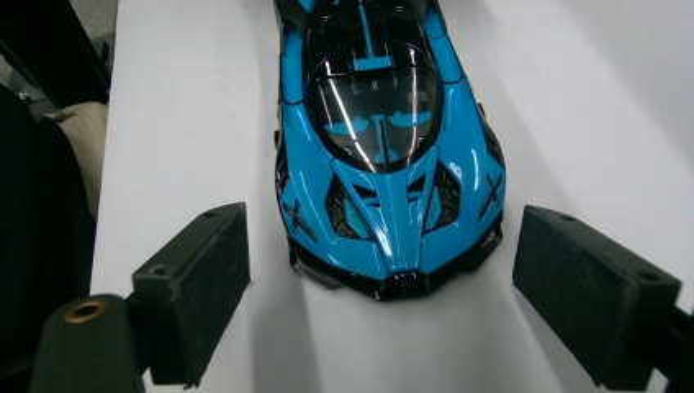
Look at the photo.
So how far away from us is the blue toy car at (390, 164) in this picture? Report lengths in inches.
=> 4.1 in
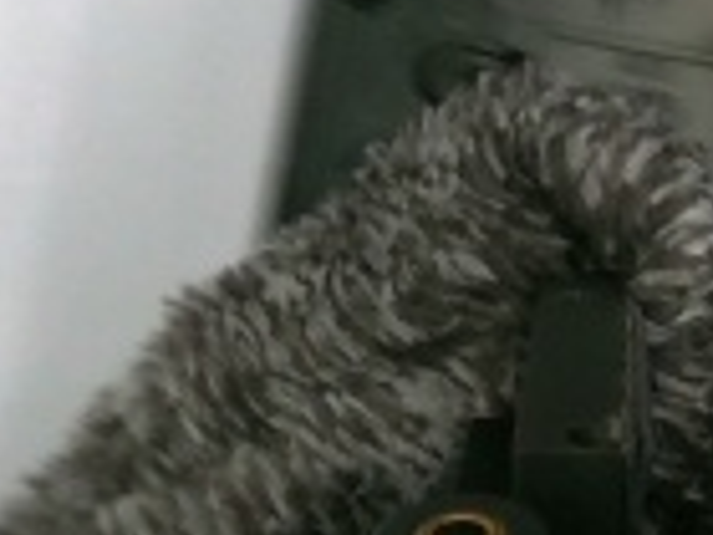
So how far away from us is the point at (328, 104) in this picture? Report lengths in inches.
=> 4.4 in
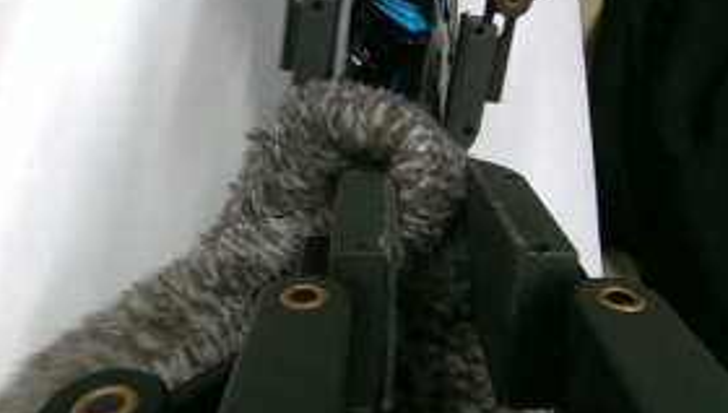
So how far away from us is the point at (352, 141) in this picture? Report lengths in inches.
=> 4.0 in
